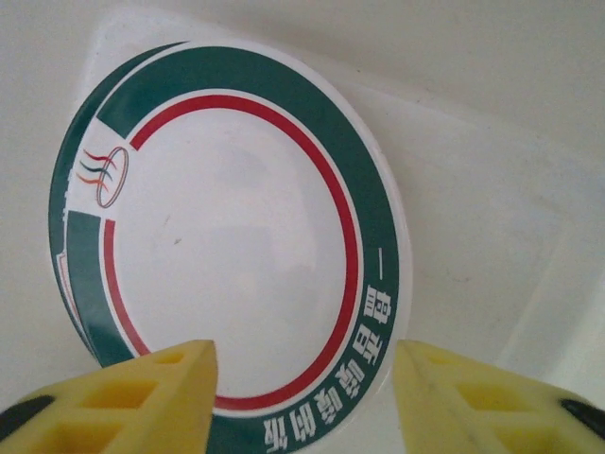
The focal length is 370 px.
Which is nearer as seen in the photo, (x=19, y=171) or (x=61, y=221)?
(x=61, y=221)

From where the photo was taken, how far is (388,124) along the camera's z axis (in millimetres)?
158

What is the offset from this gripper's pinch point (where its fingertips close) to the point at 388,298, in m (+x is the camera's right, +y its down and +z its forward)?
(0.031, -0.007, 0.044)

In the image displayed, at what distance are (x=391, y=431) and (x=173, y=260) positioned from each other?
0.434 feet

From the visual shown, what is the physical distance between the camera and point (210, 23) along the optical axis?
17.8 cm

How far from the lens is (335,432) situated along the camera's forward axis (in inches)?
5.87

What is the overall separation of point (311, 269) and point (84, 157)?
0.444 ft

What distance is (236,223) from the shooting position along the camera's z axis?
6.76 inches

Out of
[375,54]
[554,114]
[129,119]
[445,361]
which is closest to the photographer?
[445,361]

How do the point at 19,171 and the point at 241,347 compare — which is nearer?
the point at 241,347

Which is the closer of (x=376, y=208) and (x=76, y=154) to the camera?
(x=376, y=208)

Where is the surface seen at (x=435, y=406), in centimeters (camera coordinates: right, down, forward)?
(2.5, 3.3, 6.8)

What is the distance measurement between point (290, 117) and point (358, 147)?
31 millimetres

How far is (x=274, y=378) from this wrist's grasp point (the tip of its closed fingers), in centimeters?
7.8

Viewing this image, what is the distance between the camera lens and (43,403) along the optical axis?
63 millimetres

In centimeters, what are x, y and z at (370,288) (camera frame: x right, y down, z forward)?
(2.6, 2.4, 14.2)

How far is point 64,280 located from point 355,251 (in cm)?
16.4

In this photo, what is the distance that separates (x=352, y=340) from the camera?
0.479ft

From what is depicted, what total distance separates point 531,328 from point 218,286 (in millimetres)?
135

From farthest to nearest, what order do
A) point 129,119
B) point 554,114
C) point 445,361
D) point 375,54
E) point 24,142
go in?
point 24,142
point 129,119
point 375,54
point 554,114
point 445,361

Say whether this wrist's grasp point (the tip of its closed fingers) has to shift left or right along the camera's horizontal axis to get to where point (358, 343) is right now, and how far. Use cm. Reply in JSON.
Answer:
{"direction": "right", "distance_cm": 2.1}

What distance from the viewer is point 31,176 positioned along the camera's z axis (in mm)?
247

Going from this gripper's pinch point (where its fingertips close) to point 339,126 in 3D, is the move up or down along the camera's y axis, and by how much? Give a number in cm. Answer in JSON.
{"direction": "up", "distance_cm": 7.2}

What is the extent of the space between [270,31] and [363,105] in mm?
57

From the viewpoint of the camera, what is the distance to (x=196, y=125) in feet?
0.559

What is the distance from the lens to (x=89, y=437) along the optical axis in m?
0.061

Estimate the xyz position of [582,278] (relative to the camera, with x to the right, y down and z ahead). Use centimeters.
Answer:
(10.5, 1.9, 13.6)
